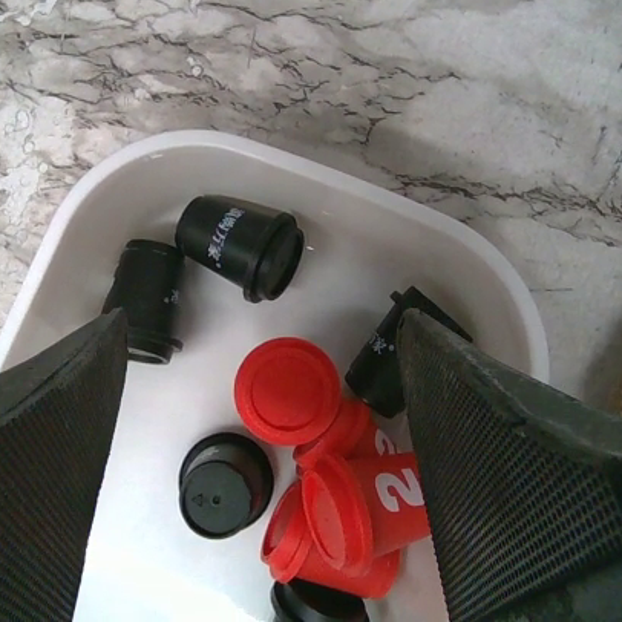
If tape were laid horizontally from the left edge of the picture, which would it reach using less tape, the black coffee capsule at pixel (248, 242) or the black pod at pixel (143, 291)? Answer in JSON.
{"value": "the black pod"}
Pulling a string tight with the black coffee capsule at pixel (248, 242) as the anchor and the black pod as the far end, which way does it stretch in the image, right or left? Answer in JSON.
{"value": "left"}
